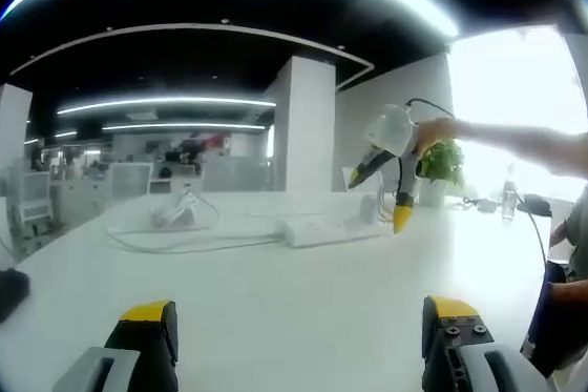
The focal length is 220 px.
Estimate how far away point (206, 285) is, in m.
0.221
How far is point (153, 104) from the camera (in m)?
3.399
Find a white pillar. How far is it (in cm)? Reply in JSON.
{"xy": [301, 88], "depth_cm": 268.3}
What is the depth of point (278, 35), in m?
2.086
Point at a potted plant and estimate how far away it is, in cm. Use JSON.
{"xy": [442, 161], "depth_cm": 77.9}
